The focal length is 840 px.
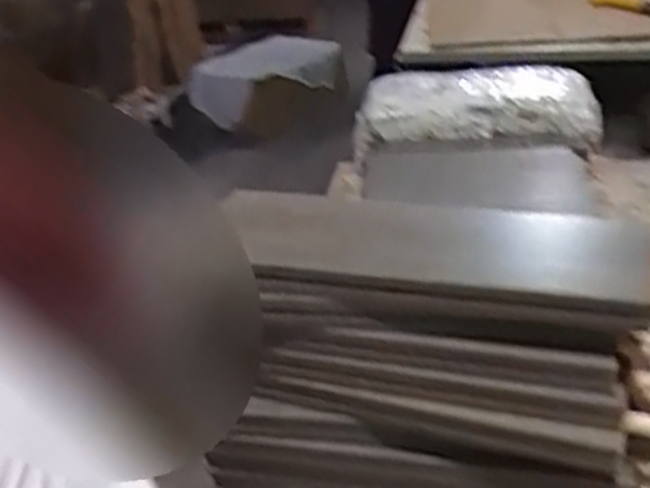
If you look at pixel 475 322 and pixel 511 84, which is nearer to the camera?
pixel 475 322

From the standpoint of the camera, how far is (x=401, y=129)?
0.90m

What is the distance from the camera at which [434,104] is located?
2.989 feet

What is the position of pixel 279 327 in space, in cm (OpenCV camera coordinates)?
(-2.1, 3.8, 38.5)

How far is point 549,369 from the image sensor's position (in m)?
0.34

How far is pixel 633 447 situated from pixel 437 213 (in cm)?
13.4

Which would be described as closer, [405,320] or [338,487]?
[405,320]

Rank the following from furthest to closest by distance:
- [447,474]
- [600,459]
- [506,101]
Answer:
[506,101]
[447,474]
[600,459]

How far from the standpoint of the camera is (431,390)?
1.202 feet

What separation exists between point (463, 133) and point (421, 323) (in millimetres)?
551

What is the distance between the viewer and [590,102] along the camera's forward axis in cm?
89.1

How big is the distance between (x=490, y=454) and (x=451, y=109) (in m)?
0.59

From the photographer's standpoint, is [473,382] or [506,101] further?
[506,101]

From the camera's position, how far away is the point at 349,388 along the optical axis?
15.14 inches

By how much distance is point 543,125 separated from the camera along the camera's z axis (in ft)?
2.84

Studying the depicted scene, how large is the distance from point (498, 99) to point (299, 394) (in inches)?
23.11

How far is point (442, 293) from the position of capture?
0.34 m

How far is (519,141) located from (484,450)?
544 millimetres

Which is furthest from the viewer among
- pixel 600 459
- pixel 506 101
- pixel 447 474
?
pixel 506 101

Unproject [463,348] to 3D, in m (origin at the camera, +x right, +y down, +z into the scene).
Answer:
(0.059, 0.045, 0.357)

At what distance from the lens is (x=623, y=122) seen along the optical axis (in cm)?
200.1

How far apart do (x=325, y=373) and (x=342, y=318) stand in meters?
0.03

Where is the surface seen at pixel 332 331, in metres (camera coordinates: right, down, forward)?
(0.003, 0.039, 0.375)
